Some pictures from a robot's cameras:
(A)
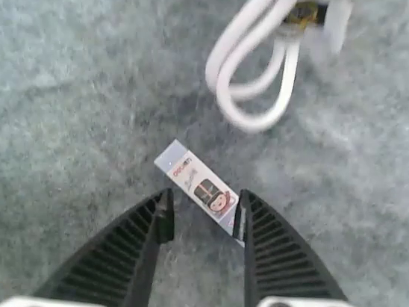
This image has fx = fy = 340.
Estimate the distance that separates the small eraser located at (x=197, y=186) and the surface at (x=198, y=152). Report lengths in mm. Around 21 millimetres
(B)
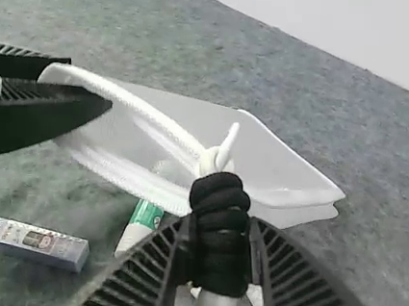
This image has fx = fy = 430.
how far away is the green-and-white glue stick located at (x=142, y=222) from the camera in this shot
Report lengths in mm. Around 309 millimetres
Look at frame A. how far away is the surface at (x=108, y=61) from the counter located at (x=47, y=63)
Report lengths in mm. Around 32 millimetres
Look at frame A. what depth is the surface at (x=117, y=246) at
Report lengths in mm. Around 99 millimetres
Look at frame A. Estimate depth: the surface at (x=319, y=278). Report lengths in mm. Around 88 millimetres
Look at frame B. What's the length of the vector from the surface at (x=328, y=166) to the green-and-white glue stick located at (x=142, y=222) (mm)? Around 190 millimetres
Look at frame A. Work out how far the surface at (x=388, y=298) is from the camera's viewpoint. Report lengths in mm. Around 179 millimetres
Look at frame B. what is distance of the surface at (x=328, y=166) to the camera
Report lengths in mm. Around 405 millimetres
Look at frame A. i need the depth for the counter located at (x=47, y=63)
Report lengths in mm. Around 183 millimetres
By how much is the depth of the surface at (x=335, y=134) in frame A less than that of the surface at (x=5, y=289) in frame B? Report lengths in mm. 95 millimetres
